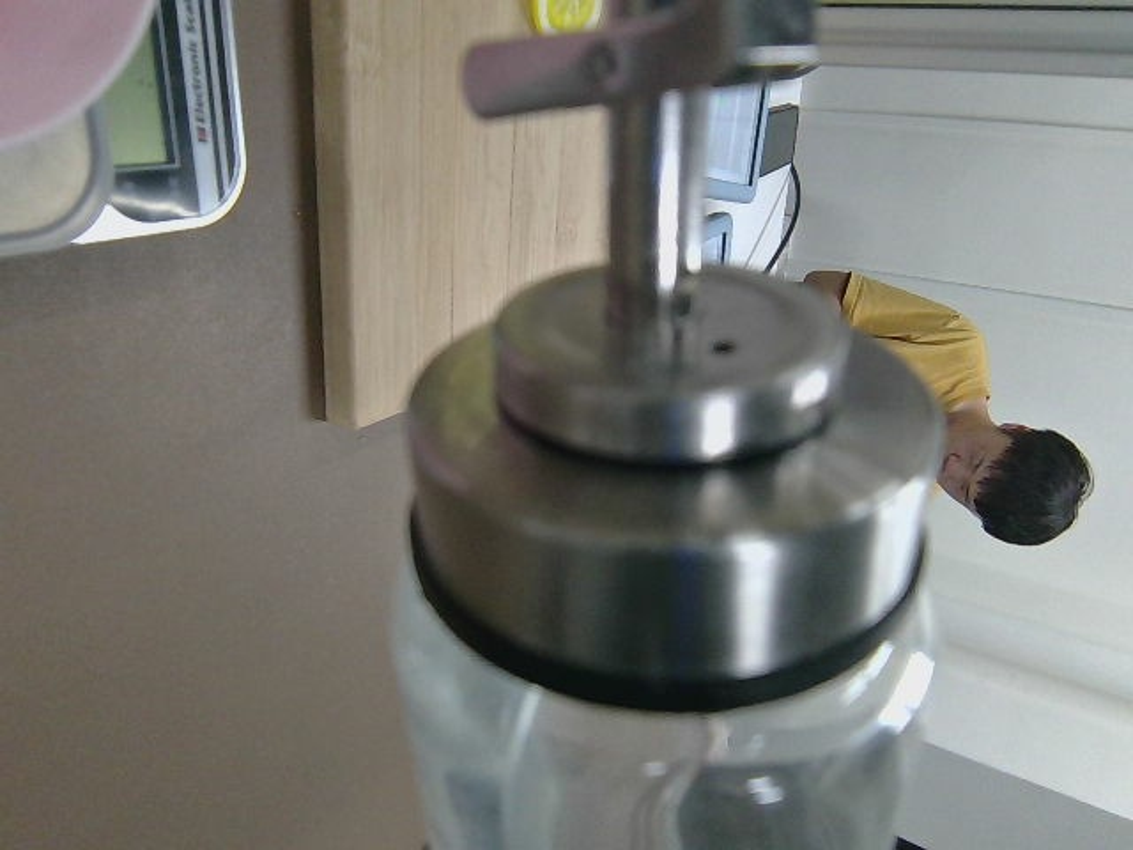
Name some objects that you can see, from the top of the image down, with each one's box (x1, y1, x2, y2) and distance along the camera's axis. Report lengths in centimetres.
- wooden cutting board: [312, 0, 605, 427], 34.9 cm
- pink bowl: [0, 0, 154, 149], 11.6 cm
- electronic kitchen scale: [76, 0, 246, 243], 23.4 cm

